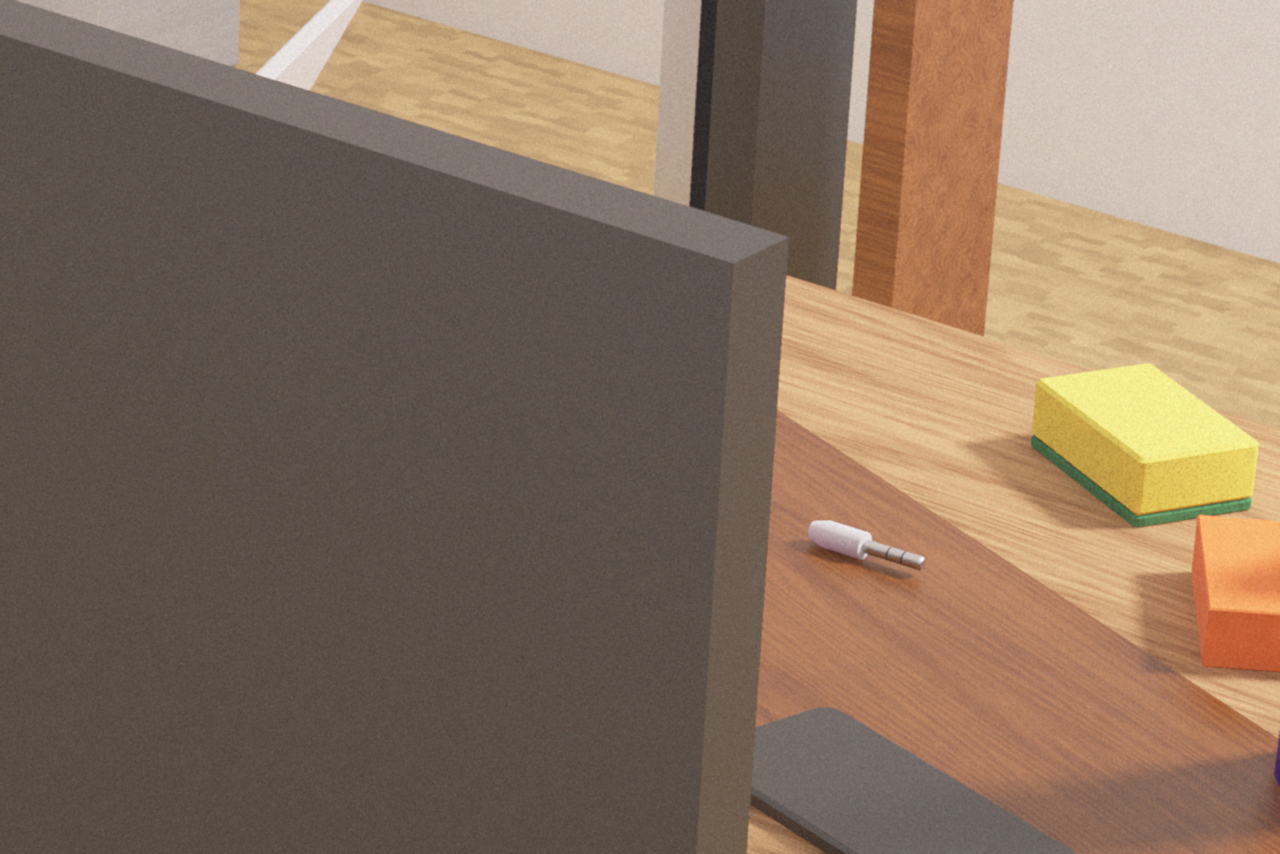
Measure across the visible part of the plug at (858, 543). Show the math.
Actual size: about 5.7 cm
Edge pixels: (809, 529), (924, 564)
Size in the image = sqrt((924 - 809)^2 + (564 - 529)^2) = 120 px
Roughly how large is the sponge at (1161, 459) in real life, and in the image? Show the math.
Actual size: about 11.2 cm
Edge pixels: (1049, 378), (1234, 512)
Size in the image = sqrt((1234 - 1049)^2 + (512 - 378)^2) = 228 px
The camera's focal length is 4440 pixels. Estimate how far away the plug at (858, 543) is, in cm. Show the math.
Depth = focal length * actual size / size in the image = 4440 * 5.7 / 120 = 210.9 cm
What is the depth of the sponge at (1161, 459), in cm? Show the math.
Depth = focal length * actual size / size in the image = 4440 * 11.2 / 228 = 218.1 cm
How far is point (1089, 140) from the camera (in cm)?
492.6
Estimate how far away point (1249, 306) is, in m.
4.709
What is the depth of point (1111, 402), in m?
2.082
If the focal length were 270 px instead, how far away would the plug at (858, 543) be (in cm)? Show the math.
Depth = focal length * actual size / size in the image = 270 * 5.7 / 120 = 12.8 cm
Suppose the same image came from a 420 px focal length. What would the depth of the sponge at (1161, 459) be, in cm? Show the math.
Depth = focal length * actual size / size in the image = 420 * 11.2 / 228 = 20.6 cm
